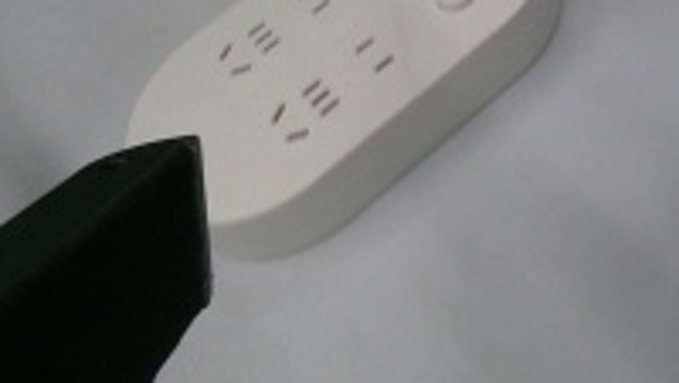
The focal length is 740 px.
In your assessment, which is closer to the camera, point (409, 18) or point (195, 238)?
point (195, 238)

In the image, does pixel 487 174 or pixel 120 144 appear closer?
pixel 487 174

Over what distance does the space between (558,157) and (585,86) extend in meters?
0.031

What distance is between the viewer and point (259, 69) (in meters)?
0.281

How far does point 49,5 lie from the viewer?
0.420m

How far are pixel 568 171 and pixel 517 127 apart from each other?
2.7 cm

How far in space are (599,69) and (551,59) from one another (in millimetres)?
19

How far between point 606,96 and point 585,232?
0.053m

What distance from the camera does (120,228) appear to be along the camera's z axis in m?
0.080

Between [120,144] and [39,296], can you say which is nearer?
[39,296]

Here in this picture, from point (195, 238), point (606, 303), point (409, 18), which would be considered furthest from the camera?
point (409, 18)

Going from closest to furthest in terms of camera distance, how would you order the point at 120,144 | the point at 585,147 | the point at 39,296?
1. the point at 39,296
2. the point at 585,147
3. the point at 120,144

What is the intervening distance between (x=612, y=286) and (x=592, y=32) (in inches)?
4.01

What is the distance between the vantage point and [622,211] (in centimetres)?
22.4

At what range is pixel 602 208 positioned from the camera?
228 millimetres

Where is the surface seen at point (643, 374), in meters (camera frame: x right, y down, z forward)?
(0.084, 0.051, 0.200)

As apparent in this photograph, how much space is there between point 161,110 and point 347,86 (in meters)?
0.076

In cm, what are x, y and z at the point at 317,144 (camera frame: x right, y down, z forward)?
(-0.7, -1.6, 25.1)

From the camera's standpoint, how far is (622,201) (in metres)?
0.226

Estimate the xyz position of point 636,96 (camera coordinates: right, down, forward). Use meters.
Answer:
(0.103, -0.032, 0.242)

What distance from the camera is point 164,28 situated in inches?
14.53

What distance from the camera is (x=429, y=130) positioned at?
25.7cm

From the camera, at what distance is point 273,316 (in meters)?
0.262
